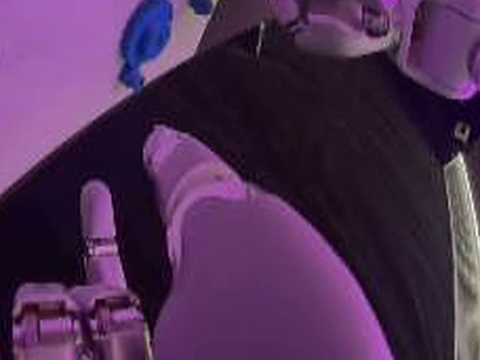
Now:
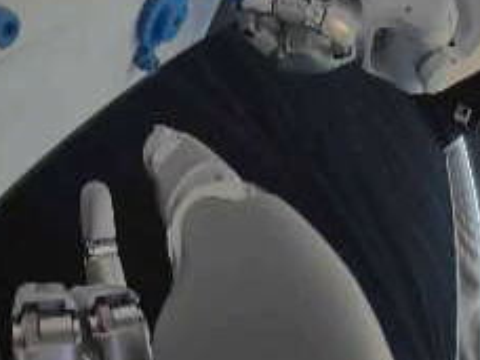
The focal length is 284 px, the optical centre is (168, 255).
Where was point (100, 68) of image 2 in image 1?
[83, 86]
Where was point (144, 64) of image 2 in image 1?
[129, 82]
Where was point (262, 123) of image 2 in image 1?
[257, 140]
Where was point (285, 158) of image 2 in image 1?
[280, 176]
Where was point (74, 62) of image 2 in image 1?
[56, 80]
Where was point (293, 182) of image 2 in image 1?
[288, 199]
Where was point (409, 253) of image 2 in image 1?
[405, 272]
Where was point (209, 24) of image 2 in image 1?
[197, 44]
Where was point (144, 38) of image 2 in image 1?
[128, 57]
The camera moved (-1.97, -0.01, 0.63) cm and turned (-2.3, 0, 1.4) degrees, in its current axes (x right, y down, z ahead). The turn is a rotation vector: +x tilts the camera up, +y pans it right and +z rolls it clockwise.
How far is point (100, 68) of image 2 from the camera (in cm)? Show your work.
Match in image 1: (83, 86)
Lens distortion: too large to triangulate
Depth by eye ~ 21.3 cm
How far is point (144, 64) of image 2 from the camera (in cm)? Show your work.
Match in image 1: (129, 82)
Lens distortion: too large to triangulate
Depth by eye ~ 24.7 cm
